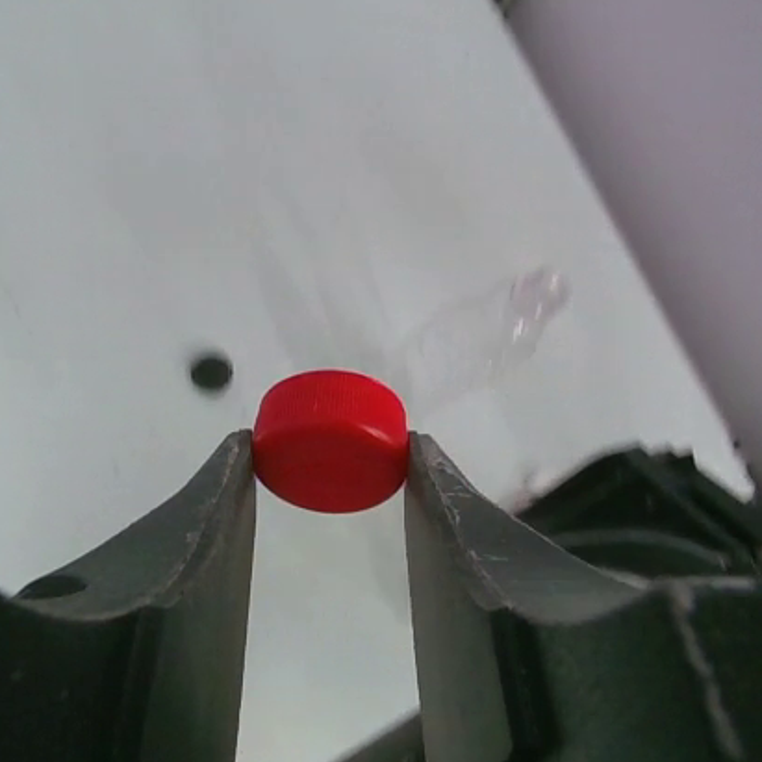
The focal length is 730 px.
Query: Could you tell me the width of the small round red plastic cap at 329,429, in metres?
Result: About 0.029 metres
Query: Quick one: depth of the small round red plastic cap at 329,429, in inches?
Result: About 5.3 inches
